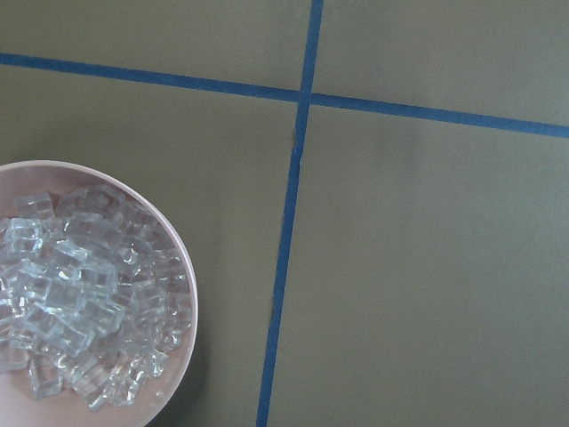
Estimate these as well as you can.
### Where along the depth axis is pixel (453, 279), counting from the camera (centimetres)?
37.2 centimetres

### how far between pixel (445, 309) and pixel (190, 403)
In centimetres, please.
24.7 centimetres

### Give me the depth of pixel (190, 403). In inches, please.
14.8 inches

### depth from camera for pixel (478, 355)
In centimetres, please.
37.4 centimetres

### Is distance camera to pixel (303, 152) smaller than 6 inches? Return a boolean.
False

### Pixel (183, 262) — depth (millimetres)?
280 millimetres

